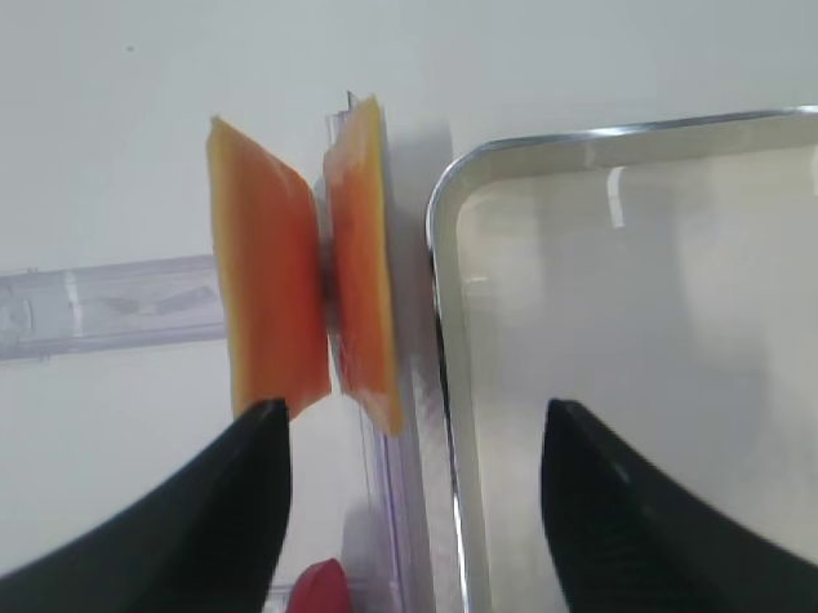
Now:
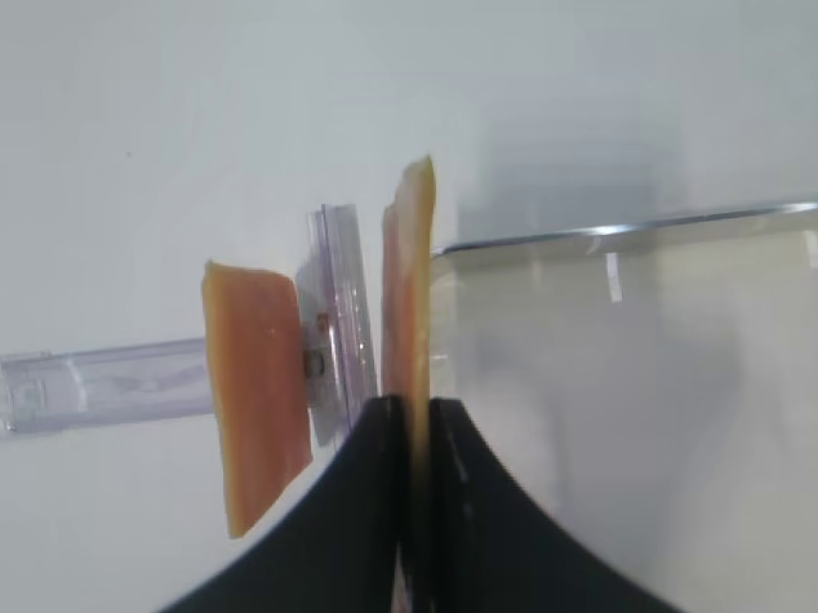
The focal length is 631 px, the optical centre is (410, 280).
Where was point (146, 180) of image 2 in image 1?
[147, 75]
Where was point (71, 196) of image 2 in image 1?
[64, 94]
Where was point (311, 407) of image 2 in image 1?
[330, 333]
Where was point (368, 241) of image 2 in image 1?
[396, 146]
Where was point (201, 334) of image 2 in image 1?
[207, 251]
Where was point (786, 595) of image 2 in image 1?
out of view
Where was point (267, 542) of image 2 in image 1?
on the gripper
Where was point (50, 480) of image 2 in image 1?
[36, 413]
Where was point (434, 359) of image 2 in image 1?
[468, 282]
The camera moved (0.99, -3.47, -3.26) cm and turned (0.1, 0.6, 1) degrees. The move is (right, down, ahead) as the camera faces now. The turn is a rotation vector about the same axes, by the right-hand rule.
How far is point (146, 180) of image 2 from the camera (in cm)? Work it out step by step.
In image 1: (147, 75)
Lens distortion: small
Corrected for the turn = (147, 75) rotated by (-0.1, -0.6, -1) degrees = (136, 80)
Disparity in y = 80 - 180 = -100 px
Pixels from centre = 80 - 280 = -200 px
Depth = (focal length * move down - pixels from centre * move ahead) / disparity = (631 * (-3.47) - (-200) * (-3.26)) / (-100) = (-2189.57 - 652) / (-100) = -2841.57 / (-100) = 28.4 cm
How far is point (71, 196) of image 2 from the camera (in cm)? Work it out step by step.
In image 1: (64, 94)
Lens distortion: small
Corrected for the turn = (64, 94) rotated by (-0.1, -0.6, -1) degrees = (52, 100)
Disparity in y = 100 - 196 = -96 px
Pixels from centre = 100 - 280 = -180 px
Depth = (focal length * move down - pixels from centre * move ahead) / disparity = (631 * (-3.47) - (-180) * (-3.26)) / (-96) = (-2189.57 - 586.8) / (-96) = -2776.37 / (-96) = 28.9 cm
